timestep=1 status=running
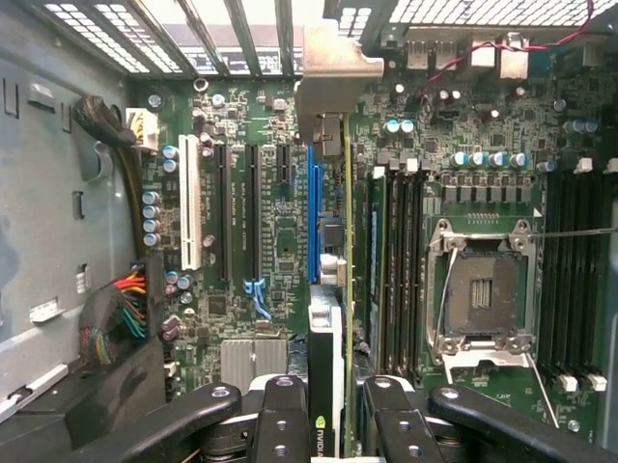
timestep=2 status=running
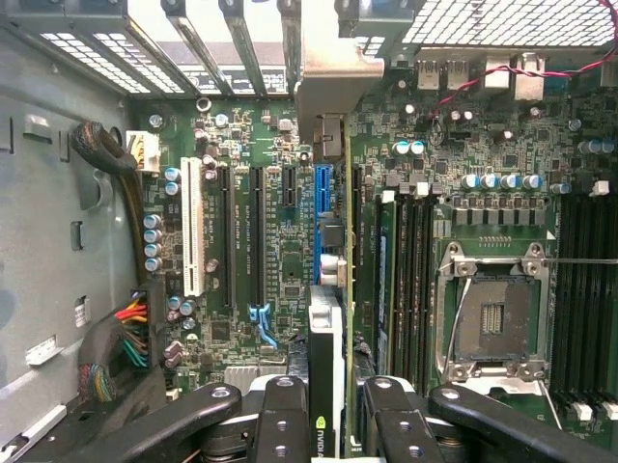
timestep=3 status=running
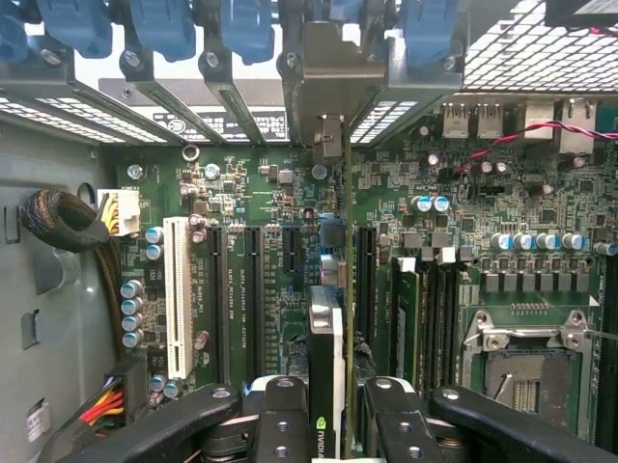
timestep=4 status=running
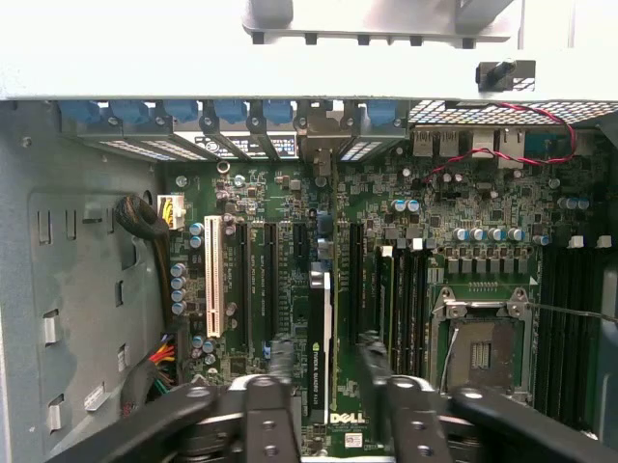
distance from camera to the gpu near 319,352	21 cm
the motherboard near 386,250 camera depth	26 cm
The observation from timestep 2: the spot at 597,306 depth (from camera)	26 cm
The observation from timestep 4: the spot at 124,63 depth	12 cm
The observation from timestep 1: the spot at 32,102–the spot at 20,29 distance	3 cm
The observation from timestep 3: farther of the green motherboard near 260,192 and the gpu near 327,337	The green motherboard
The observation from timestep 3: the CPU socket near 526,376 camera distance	22 cm
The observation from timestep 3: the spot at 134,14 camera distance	8 cm
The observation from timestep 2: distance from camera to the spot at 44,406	16 cm
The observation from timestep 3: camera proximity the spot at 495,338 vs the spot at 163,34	The spot at 163,34
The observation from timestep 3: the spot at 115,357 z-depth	22 cm
